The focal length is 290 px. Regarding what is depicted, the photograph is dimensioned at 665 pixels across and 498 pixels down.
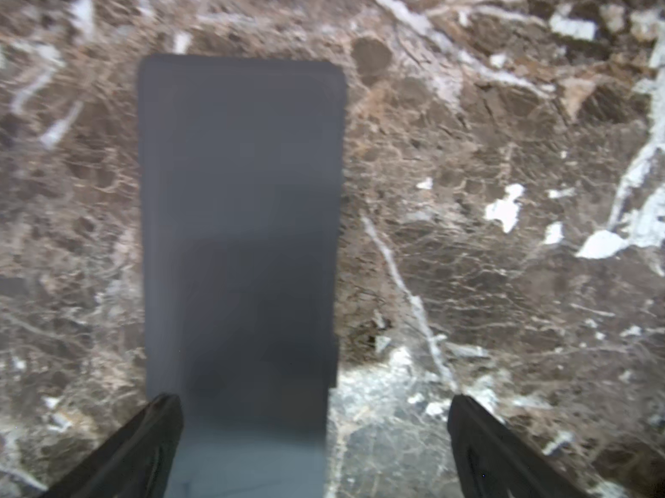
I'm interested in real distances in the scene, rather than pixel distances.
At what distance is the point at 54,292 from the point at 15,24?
0.335 ft

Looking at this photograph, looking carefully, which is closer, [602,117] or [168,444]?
[168,444]

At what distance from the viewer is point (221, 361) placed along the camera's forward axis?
0.099m

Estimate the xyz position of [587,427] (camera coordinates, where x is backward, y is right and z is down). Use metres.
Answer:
(-0.144, 0.120, 0.079)

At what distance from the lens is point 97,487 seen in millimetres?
58

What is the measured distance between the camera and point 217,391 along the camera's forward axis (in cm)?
10.1

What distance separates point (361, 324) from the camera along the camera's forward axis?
0.129 meters

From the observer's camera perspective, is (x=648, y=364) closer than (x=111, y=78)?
No

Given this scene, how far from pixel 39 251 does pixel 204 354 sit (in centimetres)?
9.0

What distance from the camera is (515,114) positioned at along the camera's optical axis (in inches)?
4.82

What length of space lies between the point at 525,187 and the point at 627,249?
53 millimetres

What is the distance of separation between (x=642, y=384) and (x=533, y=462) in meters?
0.122

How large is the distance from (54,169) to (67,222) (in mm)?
21

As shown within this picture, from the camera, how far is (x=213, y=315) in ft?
0.318

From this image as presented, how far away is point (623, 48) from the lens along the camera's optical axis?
12.2 centimetres

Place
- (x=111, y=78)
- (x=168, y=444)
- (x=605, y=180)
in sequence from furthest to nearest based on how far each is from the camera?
(x=605, y=180)
(x=111, y=78)
(x=168, y=444)

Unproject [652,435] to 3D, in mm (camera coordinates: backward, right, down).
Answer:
(-147, 151, 83)

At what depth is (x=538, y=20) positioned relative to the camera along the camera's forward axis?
0.388 ft

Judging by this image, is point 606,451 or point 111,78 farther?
point 606,451

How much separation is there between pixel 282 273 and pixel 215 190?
0.034m

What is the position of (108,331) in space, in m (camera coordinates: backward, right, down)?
(-0.122, -0.101, 0.035)

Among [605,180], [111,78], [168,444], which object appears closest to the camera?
[168,444]

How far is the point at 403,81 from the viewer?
0.385 feet
